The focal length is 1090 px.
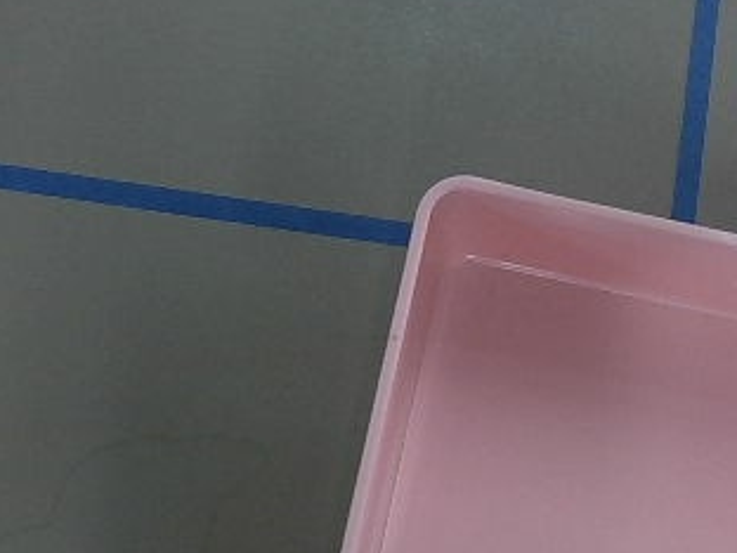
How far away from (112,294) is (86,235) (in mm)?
26

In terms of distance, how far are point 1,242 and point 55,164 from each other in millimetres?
38

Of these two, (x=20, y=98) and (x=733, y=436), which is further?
(x=20, y=98)

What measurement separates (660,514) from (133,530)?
0.672 feet

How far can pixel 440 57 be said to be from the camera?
1.478 feet

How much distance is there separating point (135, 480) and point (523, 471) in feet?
0.496

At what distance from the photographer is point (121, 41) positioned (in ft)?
1.500

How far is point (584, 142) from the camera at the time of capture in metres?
0.444

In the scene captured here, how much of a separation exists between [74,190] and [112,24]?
71 millimetres

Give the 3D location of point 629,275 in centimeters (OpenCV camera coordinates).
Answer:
(9.9, 0.0, 40.8)

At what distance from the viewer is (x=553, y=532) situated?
0.425 metres

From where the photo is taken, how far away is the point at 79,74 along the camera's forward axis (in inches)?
17.97

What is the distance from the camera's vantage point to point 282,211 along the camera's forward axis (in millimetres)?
446

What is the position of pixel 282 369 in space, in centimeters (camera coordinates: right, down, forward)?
(-3.4, 3.7, 43.9)

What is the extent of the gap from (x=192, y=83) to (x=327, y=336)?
0.119 m

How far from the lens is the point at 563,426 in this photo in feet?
1.408

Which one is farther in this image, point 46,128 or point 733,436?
point 46,128

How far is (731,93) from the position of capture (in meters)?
0.444

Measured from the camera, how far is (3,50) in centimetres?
45.9

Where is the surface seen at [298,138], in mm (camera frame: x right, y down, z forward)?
(-28, -57, 449)
